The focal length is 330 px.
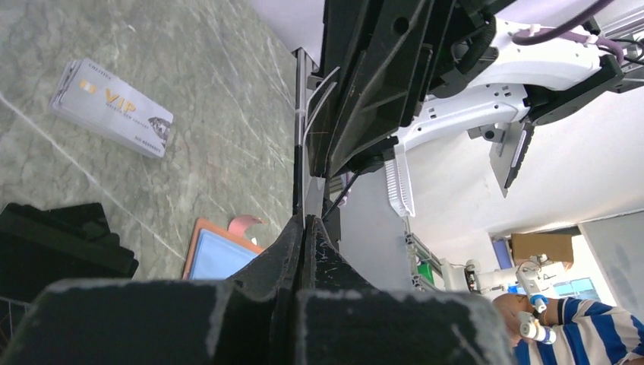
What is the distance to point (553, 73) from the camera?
1.210 feet

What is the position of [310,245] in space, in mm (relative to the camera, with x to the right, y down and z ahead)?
(-3, 19, 104)

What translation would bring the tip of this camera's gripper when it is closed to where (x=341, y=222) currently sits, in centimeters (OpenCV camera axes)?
(4.4, 5.3, 46.7)

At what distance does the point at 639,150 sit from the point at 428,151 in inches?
38.49

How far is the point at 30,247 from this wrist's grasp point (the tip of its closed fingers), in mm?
186

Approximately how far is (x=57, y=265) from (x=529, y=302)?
121.2 centimetres

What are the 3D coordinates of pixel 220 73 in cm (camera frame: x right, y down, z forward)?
(-13.6, -15.1, 44.3)

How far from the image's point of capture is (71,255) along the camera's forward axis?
8.70 inches

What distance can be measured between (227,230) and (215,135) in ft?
0.38

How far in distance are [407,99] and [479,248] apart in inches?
96.17

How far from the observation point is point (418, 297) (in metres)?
0.03

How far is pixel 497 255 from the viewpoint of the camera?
228.8 cm

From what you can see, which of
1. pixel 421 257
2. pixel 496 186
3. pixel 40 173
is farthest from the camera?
pixel 496 186

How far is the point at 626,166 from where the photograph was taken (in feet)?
5.20

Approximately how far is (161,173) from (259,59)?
308mm

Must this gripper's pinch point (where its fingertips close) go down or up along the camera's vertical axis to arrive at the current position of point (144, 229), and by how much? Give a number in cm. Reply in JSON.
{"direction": "down", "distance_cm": 2.1}

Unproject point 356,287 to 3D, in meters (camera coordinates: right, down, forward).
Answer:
(0.008, 0.023, 0.073)

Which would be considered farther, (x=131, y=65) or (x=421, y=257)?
(x=421, y=257)

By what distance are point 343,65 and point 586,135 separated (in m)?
1.62

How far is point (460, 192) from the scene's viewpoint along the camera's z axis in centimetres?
176.2

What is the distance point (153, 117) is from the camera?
31.1 cm

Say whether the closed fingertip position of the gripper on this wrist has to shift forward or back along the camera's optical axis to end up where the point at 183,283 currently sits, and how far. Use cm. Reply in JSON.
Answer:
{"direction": "back", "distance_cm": 11.5}

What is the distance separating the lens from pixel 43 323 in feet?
0.10

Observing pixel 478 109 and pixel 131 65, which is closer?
pixel 131 65

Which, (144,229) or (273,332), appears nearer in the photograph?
(273,332)

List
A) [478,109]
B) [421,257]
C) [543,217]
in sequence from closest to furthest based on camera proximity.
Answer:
1. [478,109]
2. [421,257]
3. [543,217]

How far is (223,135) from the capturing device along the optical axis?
40.8cm
